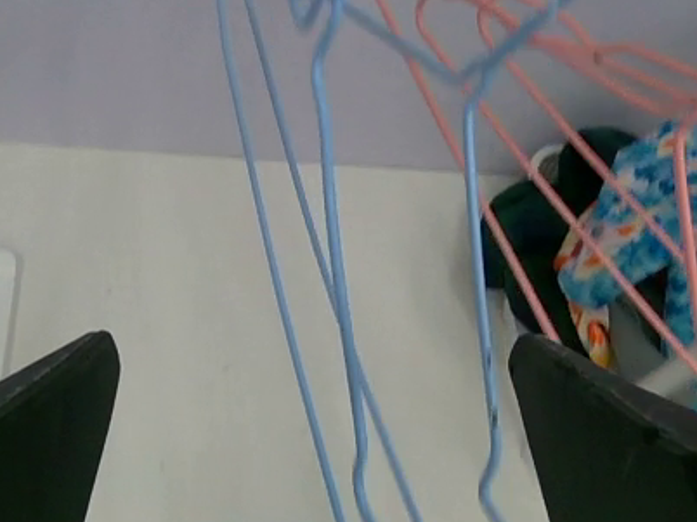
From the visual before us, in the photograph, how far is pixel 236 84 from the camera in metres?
0.680

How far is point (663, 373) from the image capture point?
1.684ft

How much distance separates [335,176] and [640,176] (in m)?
0.341

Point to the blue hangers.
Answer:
(326, 23)

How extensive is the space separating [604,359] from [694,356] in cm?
12.9

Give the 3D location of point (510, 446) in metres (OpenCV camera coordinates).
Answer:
(0.160, 0.184, 0.672)

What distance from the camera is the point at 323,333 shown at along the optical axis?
686 mm

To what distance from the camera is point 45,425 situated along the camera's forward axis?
11.0 centimetres

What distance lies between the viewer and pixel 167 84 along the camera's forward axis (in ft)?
2.231

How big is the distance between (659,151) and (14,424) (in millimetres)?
651

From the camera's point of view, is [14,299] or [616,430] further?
[14,299]

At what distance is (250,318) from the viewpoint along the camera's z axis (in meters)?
0.673

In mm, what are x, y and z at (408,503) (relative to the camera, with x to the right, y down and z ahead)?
(52, 214, 596)

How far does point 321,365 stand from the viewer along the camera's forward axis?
2.186 feet

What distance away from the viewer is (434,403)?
2.223 feet

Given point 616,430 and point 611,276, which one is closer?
point 616,430

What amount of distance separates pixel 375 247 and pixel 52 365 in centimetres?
65.4

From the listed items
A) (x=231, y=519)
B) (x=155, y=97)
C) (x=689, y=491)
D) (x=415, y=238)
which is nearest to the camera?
(x=689, y=491)
